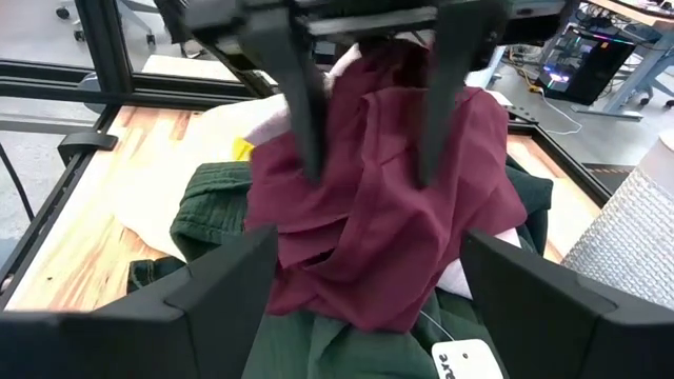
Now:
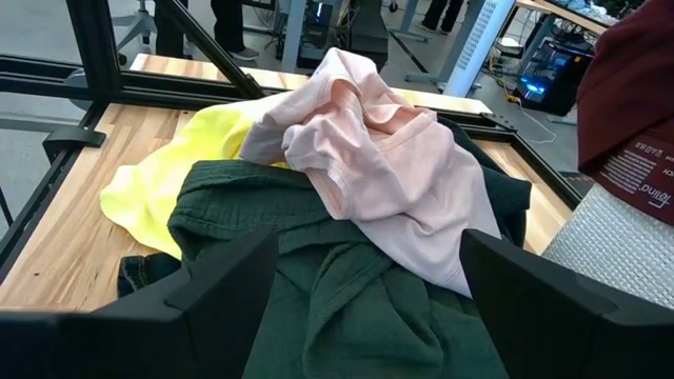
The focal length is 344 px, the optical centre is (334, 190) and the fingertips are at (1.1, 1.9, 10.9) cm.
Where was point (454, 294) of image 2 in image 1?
[468, 302]
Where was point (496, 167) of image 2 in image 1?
[514, 164]
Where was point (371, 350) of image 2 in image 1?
[378, 365]
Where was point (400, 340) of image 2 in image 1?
[409, 357]
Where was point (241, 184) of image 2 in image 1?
[247, 189]
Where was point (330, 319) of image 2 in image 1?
[335, 334]
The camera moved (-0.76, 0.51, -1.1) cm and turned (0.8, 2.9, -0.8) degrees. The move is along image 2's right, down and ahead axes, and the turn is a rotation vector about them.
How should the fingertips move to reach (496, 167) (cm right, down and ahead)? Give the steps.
Match in image 1: (514, 164)
Lens distortion: small
Corrected for the turn = (514, 164) rotated by (-0.8, -2.9, 0.8) degrees = (493, 172)
Parallax in y = 172 - 167 = 5 px, too small to triangulate
Estimated depth ~ 32.7 cm
Right of the camera = (x - centre x) * depth / focal length = (496 - 334) * 32.7 / 344 = 15.4 cm
Down from the camera = (y - centre y) * depth / focal length = (167 - 190) * 32.7 / 344 = -2.2 cm
Offset = (right, down, depth) - fingertips = (15.4, -2.2, 32.7) - (1.1, 1.9, 10.9) = (14.3, -4.1, 21.8) cm
Would closing now pinch that exact spot? no
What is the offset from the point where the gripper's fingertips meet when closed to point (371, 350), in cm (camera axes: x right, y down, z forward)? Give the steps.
Match in image 1: (378, 365)
Lens distortion: small
Corrected for the turn = (378, 365) rotated by (-0.8, -2.9, 0.8) degrees = (358, 371)
Parallax in y = 371 - 350 = 21 px
Pixels from centre = 371 - 190 = 181 px
Depth = (focal length * move down - pixels from centre * move ahead) / parallax = (344 * 0.51 - 181 * (-1.1)) / 21 = (175.44 - (-199.1)) / 21 = 374.54 / 21 = 17.8 cm
Right of the camera = (x - centre x) * depth / focal length = (371 - 334) * 17.8 / 344 = 1.9 cm
Down from the camera = (y - centre y) * depth / focal length = (350 - 190) * 17.8 / 344 = 8.3 cm
Offset = (right, down, depth) - fingertips = (1.9, 8.3, 17.8) - (1.1, 1.9, 10.9) = (0.8, 6.4, 6.9) cm
Would closing now pinch that exact spot? no
